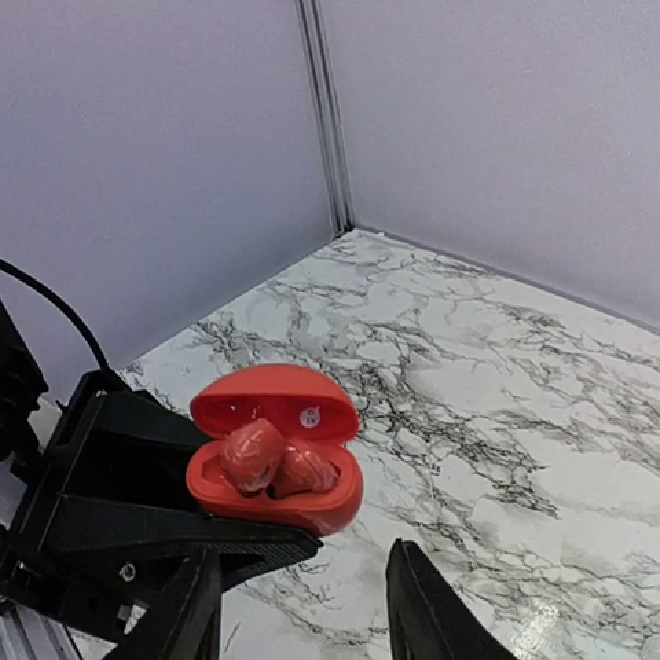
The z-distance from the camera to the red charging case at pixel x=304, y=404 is 0.124 metres.
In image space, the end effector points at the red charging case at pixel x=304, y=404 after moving up.
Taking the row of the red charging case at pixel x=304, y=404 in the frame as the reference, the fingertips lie below it.
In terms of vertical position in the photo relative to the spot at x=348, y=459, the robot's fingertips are further down.
